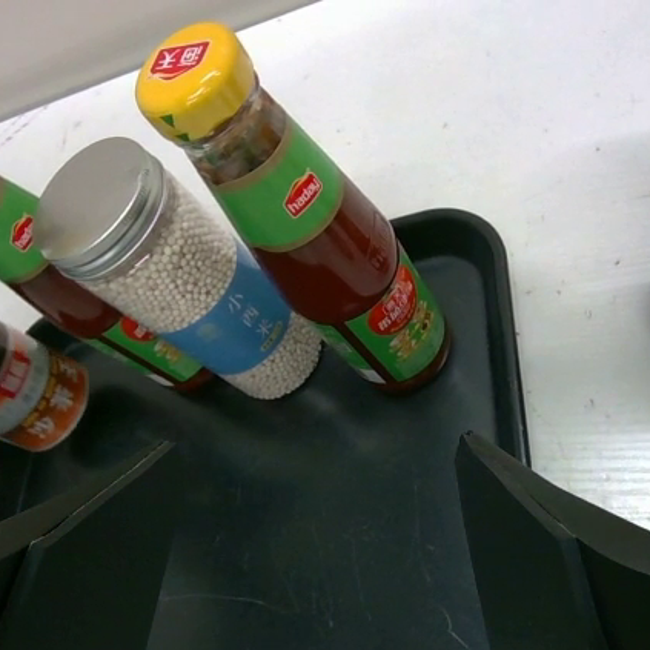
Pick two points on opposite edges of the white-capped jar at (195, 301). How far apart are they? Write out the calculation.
Real size ≈ 15.4 cm
Opposite edges: (62, 170), (289, 392)
Size in the image = √((289 - 62)² + (392 - 170)²) = 318 px
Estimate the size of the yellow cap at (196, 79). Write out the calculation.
Real size ≈ 3.2 cm
Opposite edges: (149, 121), (239, 42)
Size in the image = √((239 - 149)² + (121 - 42)²) = 120 px
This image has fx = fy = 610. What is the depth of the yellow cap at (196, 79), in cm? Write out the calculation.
Distance from the camera = focal length × real size / size in the image = 610 × 3.2 / 120 = 16.3 cm
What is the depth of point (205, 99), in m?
0.16
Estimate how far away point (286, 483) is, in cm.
31.8
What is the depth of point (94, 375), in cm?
41.4
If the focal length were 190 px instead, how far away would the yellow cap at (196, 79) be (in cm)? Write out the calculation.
Distance from the camera = focal length × real size / size in the image = 190 × 3.2 / 120 = 5.1 cm
